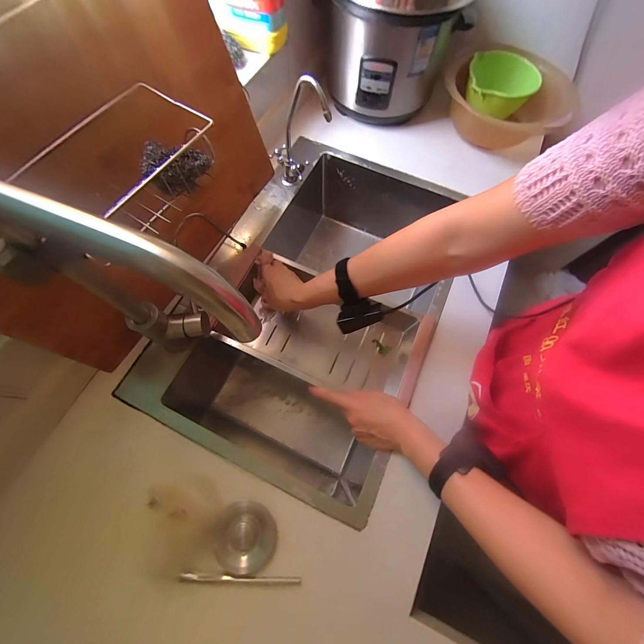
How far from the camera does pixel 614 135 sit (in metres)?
0.180

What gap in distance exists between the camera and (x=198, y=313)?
0.445 meters

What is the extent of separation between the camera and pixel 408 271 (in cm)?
34.9

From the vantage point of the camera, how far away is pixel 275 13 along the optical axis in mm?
517

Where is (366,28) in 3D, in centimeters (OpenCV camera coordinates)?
(8.3, -54.7, 52.9)

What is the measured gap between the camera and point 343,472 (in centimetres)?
59.6

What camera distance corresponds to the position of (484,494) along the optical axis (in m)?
0.307

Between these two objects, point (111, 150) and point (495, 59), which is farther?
point (495, 59)

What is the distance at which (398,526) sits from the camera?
42.3 cm

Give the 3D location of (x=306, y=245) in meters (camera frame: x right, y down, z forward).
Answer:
(-0.043, -0.221, 0.822)

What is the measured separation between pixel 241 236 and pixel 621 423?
1.946 feet

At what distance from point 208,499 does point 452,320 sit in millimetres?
501

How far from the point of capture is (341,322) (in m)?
0.433

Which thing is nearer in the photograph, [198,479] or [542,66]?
[198,479]

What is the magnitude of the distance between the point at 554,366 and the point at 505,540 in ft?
0.568

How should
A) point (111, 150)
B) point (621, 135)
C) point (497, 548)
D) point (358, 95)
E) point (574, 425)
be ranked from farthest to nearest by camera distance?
point (358, 95)
point (111, 150)
point (497, 548)
point (574, 425)
point (621, 135)

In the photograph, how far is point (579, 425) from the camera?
0.230 meters

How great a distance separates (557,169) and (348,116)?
2.146 ft

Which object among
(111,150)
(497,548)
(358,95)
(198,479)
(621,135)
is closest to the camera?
(621,135)

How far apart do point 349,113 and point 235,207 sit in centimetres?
42.9

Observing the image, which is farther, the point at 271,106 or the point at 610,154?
the point at 271,106

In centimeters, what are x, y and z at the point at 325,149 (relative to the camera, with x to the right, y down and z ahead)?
(0.9, -41.3, 68.1)

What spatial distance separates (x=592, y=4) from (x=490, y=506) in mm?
1192
